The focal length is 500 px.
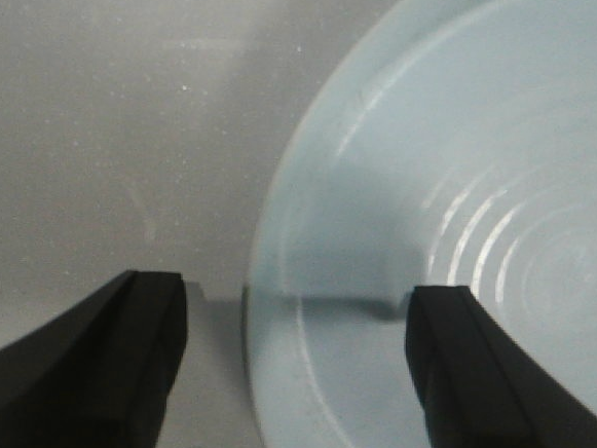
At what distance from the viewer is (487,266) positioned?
14.0cm

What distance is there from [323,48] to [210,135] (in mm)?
35

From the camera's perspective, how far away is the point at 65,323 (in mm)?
88

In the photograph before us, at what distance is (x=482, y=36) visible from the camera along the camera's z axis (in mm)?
123

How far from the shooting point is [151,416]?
0.089 m

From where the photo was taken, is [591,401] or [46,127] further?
[591,401]

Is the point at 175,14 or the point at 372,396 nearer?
the point at 175,14

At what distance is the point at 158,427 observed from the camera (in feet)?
0.309

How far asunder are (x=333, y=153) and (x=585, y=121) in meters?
0.067

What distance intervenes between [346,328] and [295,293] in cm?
1.8

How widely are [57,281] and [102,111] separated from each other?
45 mm

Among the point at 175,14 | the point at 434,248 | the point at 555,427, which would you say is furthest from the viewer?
the point at 434,248

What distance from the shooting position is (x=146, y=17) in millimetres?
116

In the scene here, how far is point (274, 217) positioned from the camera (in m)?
0.132

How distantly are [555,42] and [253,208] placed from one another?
0.087 metres

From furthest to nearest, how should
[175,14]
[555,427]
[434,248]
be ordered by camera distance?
[434,248] > [175,14] > [555,427]

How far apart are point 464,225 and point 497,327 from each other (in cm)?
4.5

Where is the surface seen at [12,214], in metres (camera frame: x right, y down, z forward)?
(-0.070, -0.003, 0.126)

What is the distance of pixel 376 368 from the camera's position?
0.472 ft

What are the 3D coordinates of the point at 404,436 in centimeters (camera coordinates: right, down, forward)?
(3.1, 6.1, 15.0)

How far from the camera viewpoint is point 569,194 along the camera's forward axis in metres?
0.136

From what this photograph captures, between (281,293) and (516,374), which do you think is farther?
(281,293)

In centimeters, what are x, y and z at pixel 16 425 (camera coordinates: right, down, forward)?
(-3.7, 2.6, 6.8)
